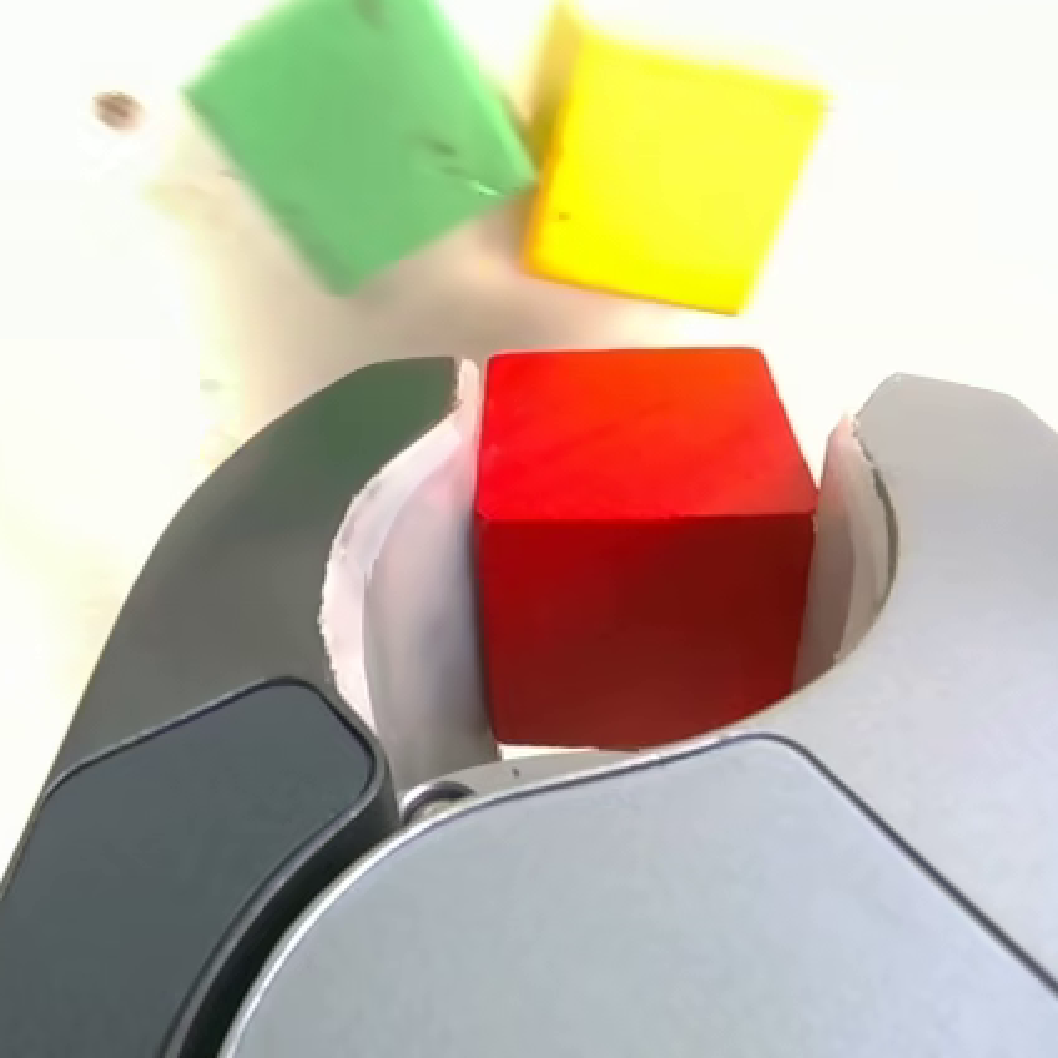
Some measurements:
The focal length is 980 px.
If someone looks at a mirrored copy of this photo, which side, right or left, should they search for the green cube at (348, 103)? right
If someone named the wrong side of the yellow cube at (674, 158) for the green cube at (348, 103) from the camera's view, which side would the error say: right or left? right
